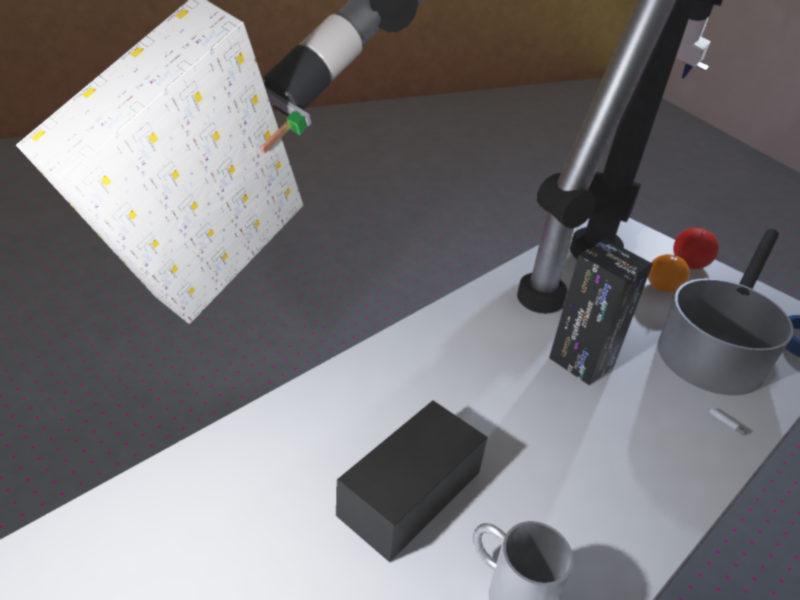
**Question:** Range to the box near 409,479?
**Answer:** 755 millimetres

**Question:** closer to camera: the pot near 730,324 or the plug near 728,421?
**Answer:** The plug

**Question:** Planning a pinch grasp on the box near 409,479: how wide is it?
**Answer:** 109 millimetres

